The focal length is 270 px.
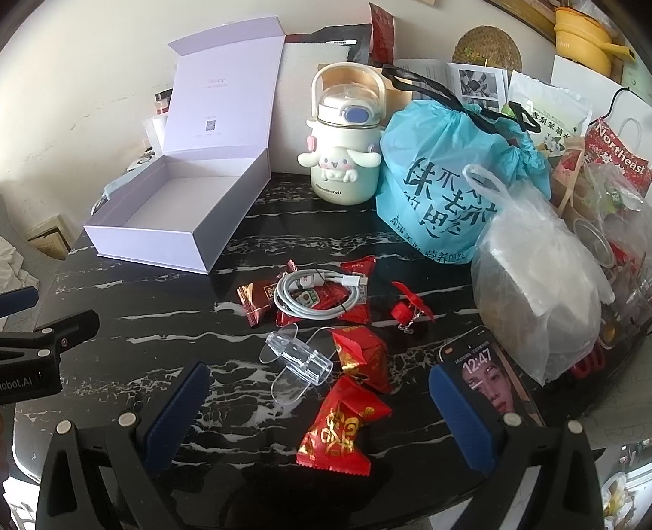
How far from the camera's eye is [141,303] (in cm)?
24.5

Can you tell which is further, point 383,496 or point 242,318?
point 242,318

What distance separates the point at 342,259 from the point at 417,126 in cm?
17.0

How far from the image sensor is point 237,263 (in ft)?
0.95

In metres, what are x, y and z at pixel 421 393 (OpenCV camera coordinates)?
(0.082, 0.106, 0.193)

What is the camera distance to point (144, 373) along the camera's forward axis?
18.9cm

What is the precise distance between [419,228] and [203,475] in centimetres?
30.8

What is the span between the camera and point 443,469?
0.14 meters

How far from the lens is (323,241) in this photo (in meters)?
0.32

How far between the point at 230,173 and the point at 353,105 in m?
0.26

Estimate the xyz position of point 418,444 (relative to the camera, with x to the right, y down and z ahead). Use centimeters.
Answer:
(7.4, 13.8, 16.2)

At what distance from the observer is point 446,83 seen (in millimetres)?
440

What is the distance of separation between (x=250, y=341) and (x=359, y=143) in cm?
25.1

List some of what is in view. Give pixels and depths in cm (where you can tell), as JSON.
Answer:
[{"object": "clear plastic clip", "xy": [297, 357]}, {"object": "phone", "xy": [488, 374], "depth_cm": 19.3}, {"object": "coiled white cable", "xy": [316, 295]}, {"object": "red candy packet", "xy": [338, 430], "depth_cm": 14.6}]

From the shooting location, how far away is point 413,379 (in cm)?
20.1

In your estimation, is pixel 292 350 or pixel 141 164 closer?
pixel 292 350

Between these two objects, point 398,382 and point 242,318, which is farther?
point 242,318

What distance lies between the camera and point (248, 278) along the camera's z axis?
0.901 ft
